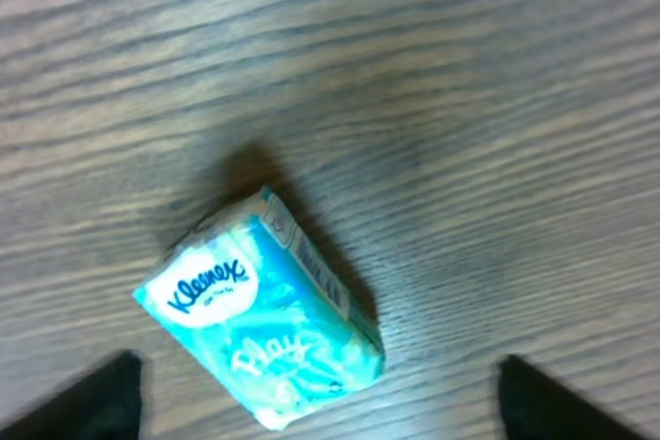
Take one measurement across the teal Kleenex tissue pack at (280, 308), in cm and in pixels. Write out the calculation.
Actual size ≈ 5.1 cm
Endpoints: (204, 366), (329, 271)
Size in the image = √((329 − 204)² + (366 − 271)²) = 157 px
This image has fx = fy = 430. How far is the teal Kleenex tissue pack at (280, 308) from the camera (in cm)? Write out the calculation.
Depth = focal length × actual size ÷ size in the image = 430 × 5.1 ÷ 157 = 14.0 cm
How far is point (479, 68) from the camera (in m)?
0.130
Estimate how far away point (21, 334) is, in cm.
17.4
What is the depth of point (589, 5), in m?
0.122
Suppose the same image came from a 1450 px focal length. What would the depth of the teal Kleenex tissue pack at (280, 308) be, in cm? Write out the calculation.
Depth = focal length × actual size ÷ size in the image = 1450 × 5.1 ÷ 157 = 47.1 cm
